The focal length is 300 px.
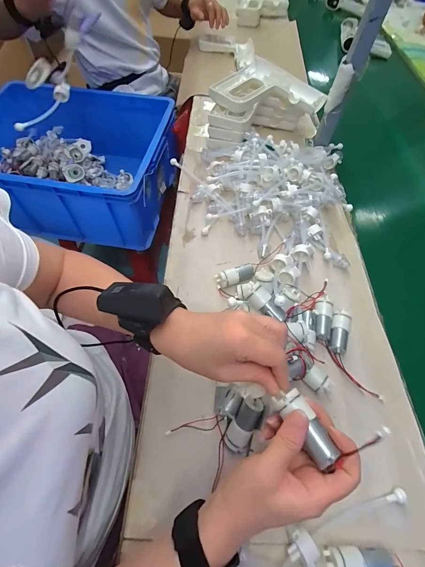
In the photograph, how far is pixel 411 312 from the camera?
0.958m

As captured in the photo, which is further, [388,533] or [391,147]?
[391,147]

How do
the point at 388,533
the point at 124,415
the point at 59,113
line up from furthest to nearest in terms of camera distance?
the point at 59,113
the point at 124,415
the point at 388,533

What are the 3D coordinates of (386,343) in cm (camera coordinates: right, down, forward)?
(26.0, 8.2, 45.6)

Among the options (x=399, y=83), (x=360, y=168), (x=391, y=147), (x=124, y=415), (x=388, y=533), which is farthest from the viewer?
(x=360, y=168)

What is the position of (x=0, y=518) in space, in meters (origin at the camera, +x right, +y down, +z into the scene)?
(-0.122, 0.131, 0.191)

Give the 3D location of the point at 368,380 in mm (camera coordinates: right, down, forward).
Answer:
(216, 126, 430)

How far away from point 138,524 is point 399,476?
29.7 centimetres

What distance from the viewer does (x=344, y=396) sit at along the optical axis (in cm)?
41.1

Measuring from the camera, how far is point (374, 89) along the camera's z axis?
49.65 inches

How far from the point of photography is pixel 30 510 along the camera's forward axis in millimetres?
206

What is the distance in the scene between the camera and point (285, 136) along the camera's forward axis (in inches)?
28.71

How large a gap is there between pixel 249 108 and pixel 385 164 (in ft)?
4.934

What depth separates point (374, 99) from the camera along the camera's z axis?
132.3 centimetres

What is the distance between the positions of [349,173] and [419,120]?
0.483 m

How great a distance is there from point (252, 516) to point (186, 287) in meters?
0.297

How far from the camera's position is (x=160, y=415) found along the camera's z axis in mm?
392

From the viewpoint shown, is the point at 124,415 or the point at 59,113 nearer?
the point at 124,415

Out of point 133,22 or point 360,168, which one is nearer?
point 133,22

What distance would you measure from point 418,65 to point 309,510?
4.625 feet

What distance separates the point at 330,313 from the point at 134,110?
0.837 meters

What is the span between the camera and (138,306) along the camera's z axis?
0.265 metres

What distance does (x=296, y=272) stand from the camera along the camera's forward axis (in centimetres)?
45.7
